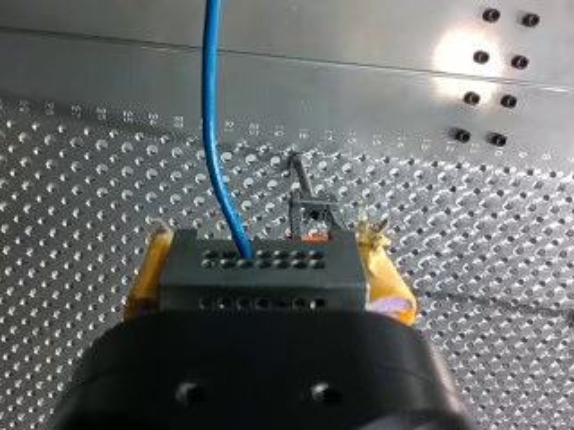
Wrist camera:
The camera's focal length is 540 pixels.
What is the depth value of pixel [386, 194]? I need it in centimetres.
47.8 centimetres

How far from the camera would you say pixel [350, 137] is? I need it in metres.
0.460 metres

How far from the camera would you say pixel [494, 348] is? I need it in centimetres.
53.6 centimetres

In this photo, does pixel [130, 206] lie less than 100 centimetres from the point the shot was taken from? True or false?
true

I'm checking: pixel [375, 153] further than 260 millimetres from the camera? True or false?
true

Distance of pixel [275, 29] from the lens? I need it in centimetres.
42.9 centimetres

